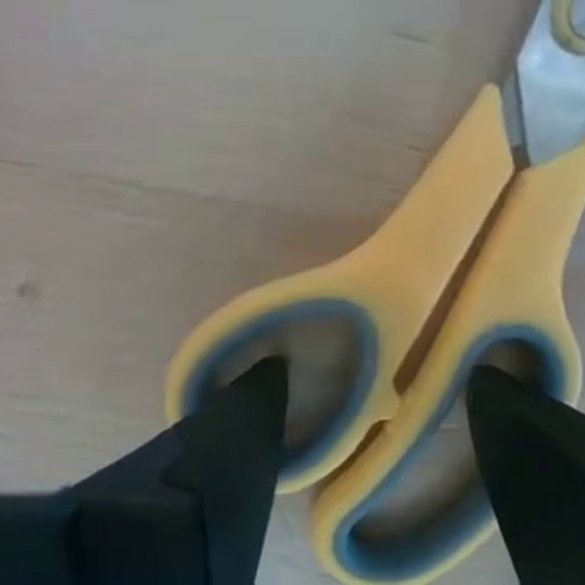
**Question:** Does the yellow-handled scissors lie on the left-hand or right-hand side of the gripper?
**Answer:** From what I can see, right.

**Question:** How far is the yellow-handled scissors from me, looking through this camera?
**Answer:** Around 0.089m.

